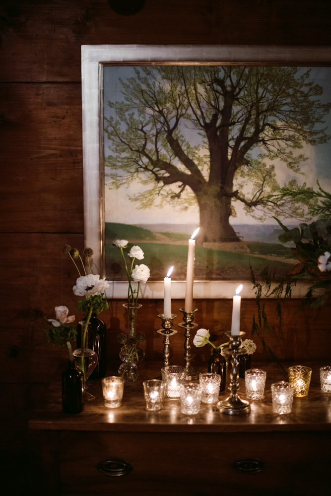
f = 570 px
Say whether the dark amber glass bottle located at x=96, y=343 is located less than 0.7 m from the camera that shot this. Return JSON.
Answer: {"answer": false}
Along the viewing direction, how far away is the brass candlestick located at x=234, y=384, in m? Return JSON.
Answer: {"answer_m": 1.11}
Depth estimate for the green flower stem located at x=84, y=342, please. [m] Return JSON.
Answer: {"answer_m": 1.18}
Estimate how far from the lens the clear glass votive holder located at x=173, y=380 is. [m] Return JSON.
Answer: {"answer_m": 1.16}
camera to the clear glass bud vase located at x=85, y=355 distance pls
[m] Return JSON.
Answer: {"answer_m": 1.16}
